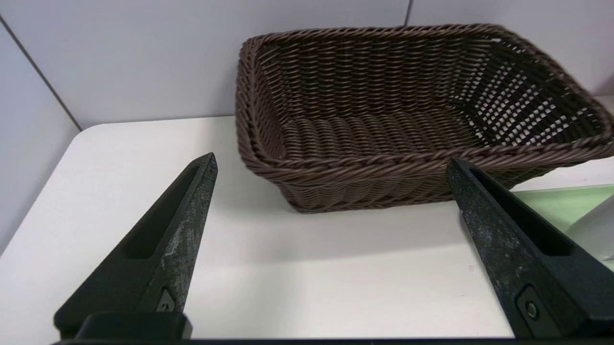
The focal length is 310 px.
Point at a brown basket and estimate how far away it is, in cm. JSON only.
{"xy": [407, 157], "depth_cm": 21.3}
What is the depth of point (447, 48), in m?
0.345
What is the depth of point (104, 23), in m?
0.305
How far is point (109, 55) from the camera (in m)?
0.329
